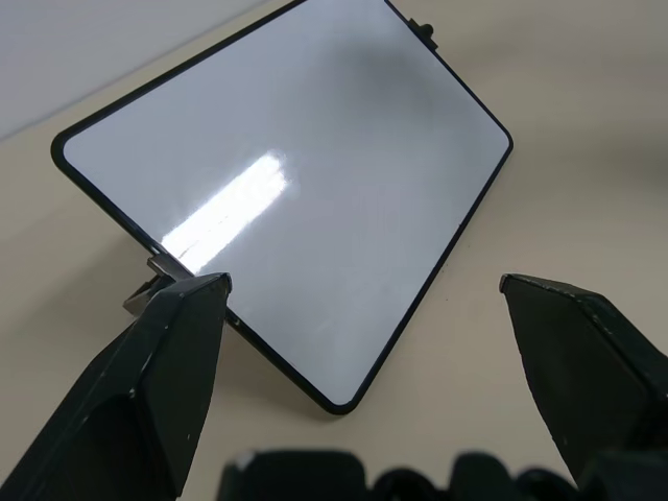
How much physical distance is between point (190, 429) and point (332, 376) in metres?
0.144

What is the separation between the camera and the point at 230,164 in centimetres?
22.2

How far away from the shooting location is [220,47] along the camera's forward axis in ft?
0.793

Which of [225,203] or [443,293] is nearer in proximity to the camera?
[225,203]

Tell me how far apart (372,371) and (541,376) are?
0.148 meters

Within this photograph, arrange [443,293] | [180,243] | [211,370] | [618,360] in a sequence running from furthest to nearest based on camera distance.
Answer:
[443,293]
[180,243]
[211,370]
[618,360]

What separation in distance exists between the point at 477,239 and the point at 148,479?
0.903ft

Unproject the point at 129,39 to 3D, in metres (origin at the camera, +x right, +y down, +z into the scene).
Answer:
(-0.207, -0.217, 0.415)

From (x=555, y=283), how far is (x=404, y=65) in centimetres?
27.4

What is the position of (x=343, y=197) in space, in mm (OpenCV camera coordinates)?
(6, -33, 252)

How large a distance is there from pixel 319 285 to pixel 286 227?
0.121ft

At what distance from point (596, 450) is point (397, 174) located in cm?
22.7

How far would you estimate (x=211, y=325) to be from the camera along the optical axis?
3.51 inches

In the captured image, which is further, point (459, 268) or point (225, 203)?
point (459, 268)

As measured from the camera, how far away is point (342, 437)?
0.228 meters

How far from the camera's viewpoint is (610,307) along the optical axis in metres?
0.072

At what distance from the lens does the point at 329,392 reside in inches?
8.25

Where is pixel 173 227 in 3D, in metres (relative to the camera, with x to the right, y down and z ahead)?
(-0.077, -0.012, 0.198)

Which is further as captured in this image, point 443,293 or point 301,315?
point 443,293

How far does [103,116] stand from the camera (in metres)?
0.199

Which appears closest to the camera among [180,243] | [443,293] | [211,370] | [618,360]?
[618,360]

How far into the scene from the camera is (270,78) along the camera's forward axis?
25.3 centimetres

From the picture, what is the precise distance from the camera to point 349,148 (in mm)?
265
